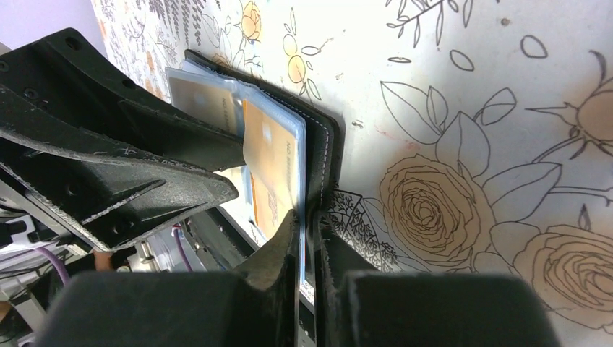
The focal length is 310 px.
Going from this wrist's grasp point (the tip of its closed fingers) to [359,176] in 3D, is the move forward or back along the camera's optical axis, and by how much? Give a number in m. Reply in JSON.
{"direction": "back", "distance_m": 0.028}

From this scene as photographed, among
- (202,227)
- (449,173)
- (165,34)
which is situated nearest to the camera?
(449,173)

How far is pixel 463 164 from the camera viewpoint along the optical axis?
8.6 centimetres

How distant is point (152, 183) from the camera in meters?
0.155

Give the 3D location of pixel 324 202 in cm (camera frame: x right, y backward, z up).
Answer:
(0.6, -13.9, -1.1)

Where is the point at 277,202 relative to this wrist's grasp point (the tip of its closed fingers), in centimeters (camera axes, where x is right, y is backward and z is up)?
(-1.6, -1.0, 0.6)

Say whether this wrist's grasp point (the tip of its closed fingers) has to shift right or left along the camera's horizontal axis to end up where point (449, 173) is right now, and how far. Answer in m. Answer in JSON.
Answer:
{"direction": "right", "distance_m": 0.042}

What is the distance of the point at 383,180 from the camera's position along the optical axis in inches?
4.41

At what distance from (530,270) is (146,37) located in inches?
13.58

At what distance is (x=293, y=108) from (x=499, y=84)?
0.083 meters

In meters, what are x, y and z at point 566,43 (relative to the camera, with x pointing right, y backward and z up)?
(0.051, -0.061, 0.026)

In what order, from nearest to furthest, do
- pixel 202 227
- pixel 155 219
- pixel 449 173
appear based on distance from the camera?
pixel 449 173
pixel 155 219
pixel 202 227

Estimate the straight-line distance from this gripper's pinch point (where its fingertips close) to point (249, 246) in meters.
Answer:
0.138

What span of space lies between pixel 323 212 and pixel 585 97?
97 millimetres

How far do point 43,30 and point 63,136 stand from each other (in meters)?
0.577

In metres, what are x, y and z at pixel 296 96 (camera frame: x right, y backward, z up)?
(-0.006, -0.138, 0.036)

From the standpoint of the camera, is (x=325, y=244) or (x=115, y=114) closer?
(x=325, y=244)

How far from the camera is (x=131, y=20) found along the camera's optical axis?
0.321 meters

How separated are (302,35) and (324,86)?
0.073 feet

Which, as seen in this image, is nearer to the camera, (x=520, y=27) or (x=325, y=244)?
(x=520, y=27)

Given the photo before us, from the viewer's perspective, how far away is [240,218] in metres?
0.248

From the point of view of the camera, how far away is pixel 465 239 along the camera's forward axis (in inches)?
3.67

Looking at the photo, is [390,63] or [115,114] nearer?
[390,63]

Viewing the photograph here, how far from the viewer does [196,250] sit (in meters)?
0.391

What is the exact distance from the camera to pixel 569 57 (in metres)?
0.061

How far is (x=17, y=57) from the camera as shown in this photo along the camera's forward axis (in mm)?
153

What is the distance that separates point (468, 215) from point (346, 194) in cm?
5.1
